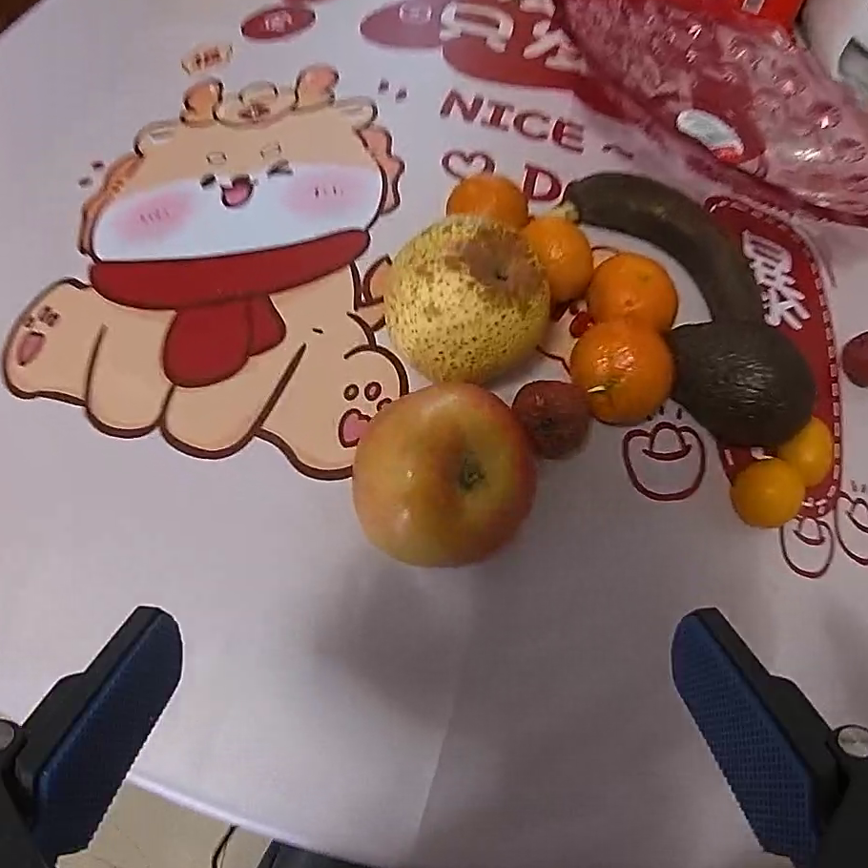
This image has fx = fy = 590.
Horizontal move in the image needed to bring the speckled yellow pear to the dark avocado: right.
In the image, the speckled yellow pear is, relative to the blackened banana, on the left.
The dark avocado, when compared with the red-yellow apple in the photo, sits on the right.
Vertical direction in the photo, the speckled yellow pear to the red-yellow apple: down.
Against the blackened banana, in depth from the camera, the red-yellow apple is closer.
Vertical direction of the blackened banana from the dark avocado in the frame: up
